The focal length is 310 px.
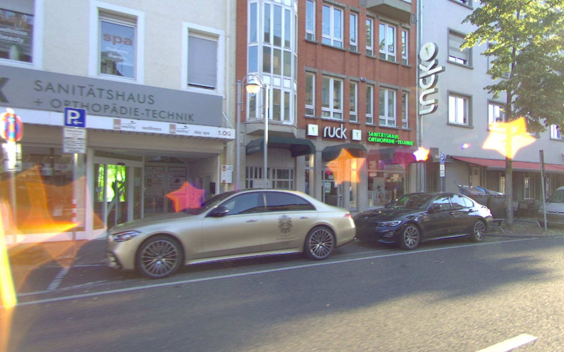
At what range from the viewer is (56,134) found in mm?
7914

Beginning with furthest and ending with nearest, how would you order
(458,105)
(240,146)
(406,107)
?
(458,105) > (406,107) > (240,146)

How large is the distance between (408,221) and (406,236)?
40 centimetres

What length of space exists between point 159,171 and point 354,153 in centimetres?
896

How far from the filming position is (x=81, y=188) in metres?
8.82

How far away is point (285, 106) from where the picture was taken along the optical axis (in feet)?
40.9

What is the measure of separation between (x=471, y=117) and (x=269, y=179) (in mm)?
12289

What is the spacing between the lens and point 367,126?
1327 cm

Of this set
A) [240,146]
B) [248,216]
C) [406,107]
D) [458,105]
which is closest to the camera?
[248,216]

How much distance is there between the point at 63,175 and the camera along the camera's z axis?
12644mm

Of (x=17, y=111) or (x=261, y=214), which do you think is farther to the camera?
(x=17, y=111)

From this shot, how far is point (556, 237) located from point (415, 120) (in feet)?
22.8

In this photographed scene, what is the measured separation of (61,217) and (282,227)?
1096 centimetres

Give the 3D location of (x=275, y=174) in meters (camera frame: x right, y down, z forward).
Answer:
(-0.26, -0.06, 13.13)

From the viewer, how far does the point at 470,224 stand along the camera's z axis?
9.04 metres

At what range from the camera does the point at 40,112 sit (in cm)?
711

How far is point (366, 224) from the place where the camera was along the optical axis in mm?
8139

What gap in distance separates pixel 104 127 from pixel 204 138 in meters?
2.74

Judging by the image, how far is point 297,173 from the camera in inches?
455

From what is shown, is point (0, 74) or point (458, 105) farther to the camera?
point (458, 105)

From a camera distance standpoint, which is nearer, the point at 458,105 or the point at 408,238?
the point at 408,238

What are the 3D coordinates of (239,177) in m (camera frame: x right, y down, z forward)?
(-1.43, 0.06, 10.53)

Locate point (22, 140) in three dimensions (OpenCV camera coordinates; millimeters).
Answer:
(-6630, -861, 7928)
